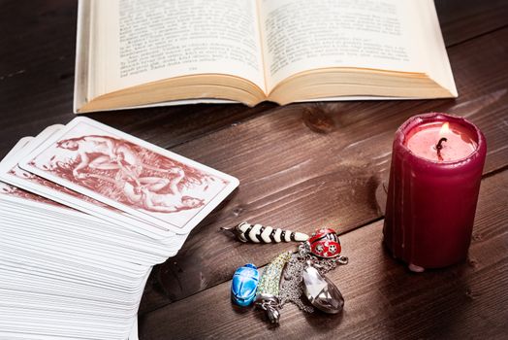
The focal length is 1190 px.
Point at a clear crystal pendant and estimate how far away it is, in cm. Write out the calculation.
Location: (321, 290)
Edge pixels: (303, 268), (337, 312)
Apparent size = √((337 - 303)² + (312 - 268)²) = 56 px
Actual size ≈ 2.9 cm
Depth = focal length × actual size / apparent size = 1190 × 2.9 / 56 = 61.6 cm
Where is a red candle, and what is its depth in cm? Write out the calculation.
Location: (433, 189)
Edge pixels: (422, 269), (443, 114)
Apparent size = √((443 - 422)² + (269 - 114)²) = 156 px
Actual size ≈ 8.2 cm
Depth = focal length × actual size / apparent size = 1190 × 8.2 / 156 = 62.6 cm
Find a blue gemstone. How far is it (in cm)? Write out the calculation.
Location: (244, 285)
Edge pixels: (239, 305), (250, 263)
Apparent size = √((250 - 239)² + (305 - 263)²) = 43 px
Actual size ≈ 2.3 cm
Depth = focal length × actual size / apparent size = 1190 × 2.3 / 43 = 63.7 cm
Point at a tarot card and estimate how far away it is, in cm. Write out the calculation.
Location: (130, 174)
Edge pixels: (39, 147), (219, 201)
Apparent size = √((219 - 39)² + (201 - 147)²) = 188 px
Actual size ≈ 11.1 cm
Depth = focal length × actual size / apparent size = 1190 × 11.1 / 188 = 70.3 cm
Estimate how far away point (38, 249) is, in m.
0.643
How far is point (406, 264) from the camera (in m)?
0.658
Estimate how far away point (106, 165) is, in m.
0.707
